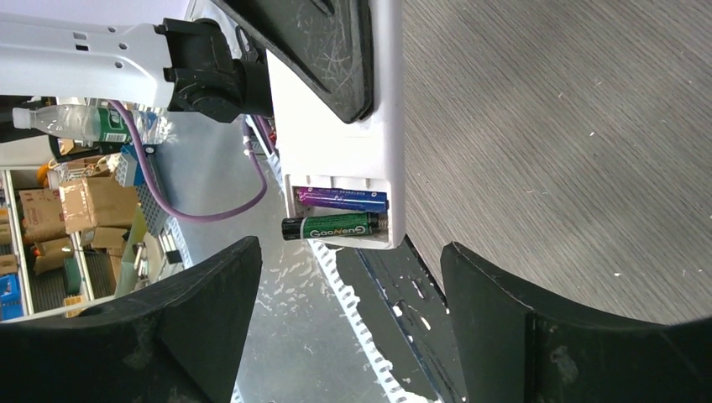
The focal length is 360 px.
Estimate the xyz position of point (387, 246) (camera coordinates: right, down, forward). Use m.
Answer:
(0.012, 0.018, 0.152)

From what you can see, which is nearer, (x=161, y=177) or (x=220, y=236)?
(x=220, y=236)

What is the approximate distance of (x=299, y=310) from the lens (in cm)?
48.2

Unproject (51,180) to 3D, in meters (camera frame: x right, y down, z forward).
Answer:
(-2.763, -0.204, 3.237)

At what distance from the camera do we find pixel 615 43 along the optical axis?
0.749 feet

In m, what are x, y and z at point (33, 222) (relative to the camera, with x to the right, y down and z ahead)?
(-2.767, 0.165, 3.059)

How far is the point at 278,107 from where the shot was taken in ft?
0.49

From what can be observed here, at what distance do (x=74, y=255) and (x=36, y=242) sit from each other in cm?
30.3

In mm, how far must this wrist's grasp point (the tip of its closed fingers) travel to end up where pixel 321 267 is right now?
303

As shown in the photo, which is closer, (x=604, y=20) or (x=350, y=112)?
(x=350, y=112)

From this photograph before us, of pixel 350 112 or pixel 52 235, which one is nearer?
pixel 350 112

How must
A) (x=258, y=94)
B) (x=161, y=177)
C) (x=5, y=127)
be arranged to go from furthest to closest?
1. (x=161, y=177)
2. (x=5, y=127)
3. (x=258, y=94)

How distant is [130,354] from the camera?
0.06 meters

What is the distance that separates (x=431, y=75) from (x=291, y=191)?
214 millimetres

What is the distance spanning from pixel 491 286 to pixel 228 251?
8.2cm

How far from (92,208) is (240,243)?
10.061ft

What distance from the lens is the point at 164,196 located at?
77.6cm

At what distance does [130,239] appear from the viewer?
2.46 metres

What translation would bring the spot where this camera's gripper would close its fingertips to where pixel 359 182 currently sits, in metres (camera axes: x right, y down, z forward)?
(0.004, -0.025, -0.003)

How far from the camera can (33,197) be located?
3.17m

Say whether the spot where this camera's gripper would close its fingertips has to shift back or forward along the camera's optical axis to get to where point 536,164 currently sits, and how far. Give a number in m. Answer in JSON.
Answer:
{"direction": "forward", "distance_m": 0.118}

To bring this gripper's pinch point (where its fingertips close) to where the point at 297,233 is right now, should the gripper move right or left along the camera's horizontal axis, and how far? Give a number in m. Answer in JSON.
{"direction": "left", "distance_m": 0.024}

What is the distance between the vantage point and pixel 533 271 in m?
0.28

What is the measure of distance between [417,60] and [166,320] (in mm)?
312

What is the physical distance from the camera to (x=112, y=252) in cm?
285.5

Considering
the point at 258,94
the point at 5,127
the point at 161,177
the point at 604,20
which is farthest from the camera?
the point at 161,177

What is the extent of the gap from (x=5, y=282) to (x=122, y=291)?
1.06 meters
